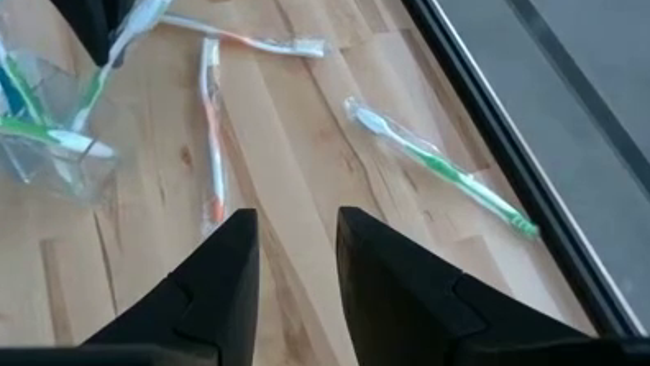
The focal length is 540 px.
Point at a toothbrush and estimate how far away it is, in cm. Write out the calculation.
Location: (381, 127)
Endpoints: (347, 102), (537, 230)
Size in pixels = √((537 − 347)² + (230 − 102)²) = 229 px
Real size ≈ 19.9 cm
Distance = focal length × real size / size in pixels = 540 × 19.9 / 229 = 46.9 cm
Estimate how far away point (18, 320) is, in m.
0.379
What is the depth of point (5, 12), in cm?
51.1
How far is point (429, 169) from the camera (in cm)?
48.4
